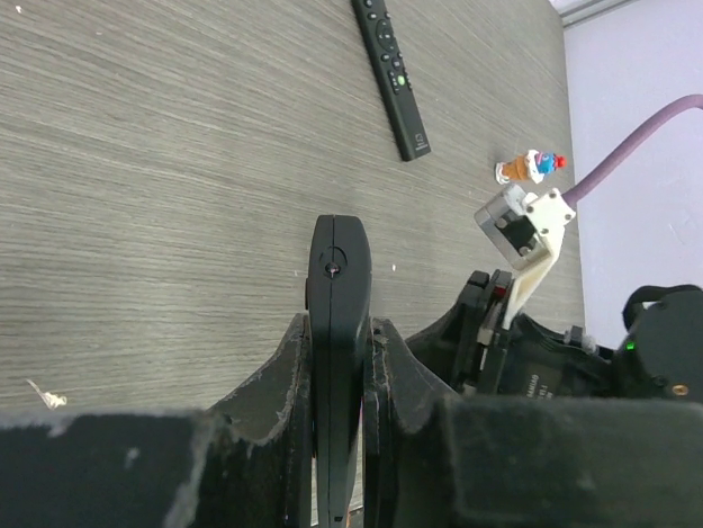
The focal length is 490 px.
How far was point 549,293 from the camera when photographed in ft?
2.29

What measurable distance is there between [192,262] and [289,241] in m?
0.08

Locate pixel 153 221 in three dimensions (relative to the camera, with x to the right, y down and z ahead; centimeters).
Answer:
(-11.1, -2.4, 27.3)

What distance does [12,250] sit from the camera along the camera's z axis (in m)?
0.22

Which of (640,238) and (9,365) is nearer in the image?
(9,365)

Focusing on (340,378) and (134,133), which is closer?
(340,378)

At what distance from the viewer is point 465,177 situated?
0.54m

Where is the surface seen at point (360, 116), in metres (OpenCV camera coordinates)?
(0.008, -0.127, 0.418)

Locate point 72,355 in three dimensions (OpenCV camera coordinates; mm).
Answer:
(-136, 44, 236)

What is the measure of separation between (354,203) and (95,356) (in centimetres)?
22.7

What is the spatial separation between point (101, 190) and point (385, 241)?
0.24m

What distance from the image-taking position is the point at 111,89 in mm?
264

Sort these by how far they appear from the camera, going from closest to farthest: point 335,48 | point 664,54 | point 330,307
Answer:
1. point 330,307
2. point 335,48
3. point 664,54

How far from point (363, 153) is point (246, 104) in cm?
12.0

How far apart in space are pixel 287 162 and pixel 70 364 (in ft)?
0.63

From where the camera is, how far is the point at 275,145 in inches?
13.58

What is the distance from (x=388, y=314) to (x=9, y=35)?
0.31 metres

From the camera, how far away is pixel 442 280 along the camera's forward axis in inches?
19.20

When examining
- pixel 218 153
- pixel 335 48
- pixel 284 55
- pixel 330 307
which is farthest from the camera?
pixel 335 48

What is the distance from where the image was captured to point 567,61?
902 millimetres

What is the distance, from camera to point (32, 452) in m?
0.03

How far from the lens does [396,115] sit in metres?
0.44

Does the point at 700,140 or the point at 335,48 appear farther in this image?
the point at 700,140
